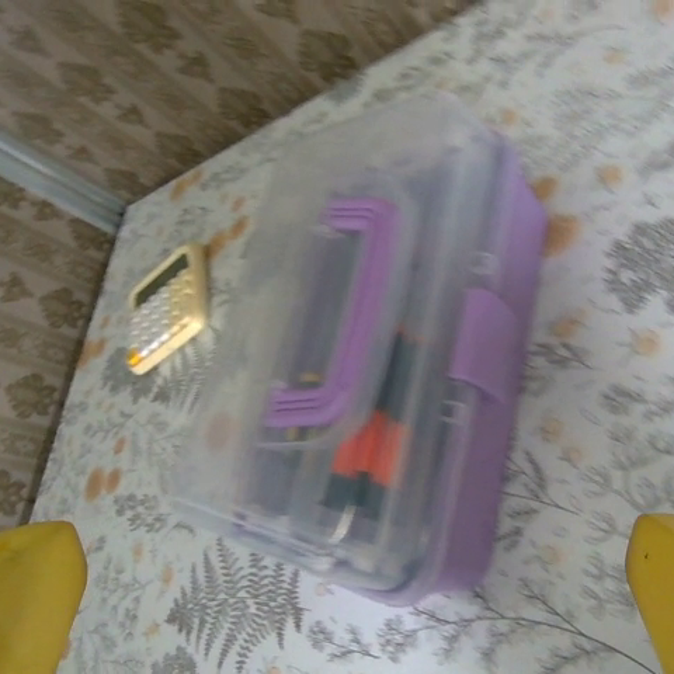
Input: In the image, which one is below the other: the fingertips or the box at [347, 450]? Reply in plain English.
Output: The fingertips appear below the box at [347, 450] in the image.
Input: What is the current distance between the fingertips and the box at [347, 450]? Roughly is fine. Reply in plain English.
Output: From the end effector fingertips to the box at [347, 450] it is 186 mm.
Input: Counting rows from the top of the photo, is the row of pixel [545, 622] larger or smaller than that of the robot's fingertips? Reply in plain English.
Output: The row number is larger for pixel [545, 622].
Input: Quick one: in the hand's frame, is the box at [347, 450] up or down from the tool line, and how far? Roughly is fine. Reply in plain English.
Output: The gripper's vertical error to the box at [347, 450], expressed in its own frame, is 98 mm down.
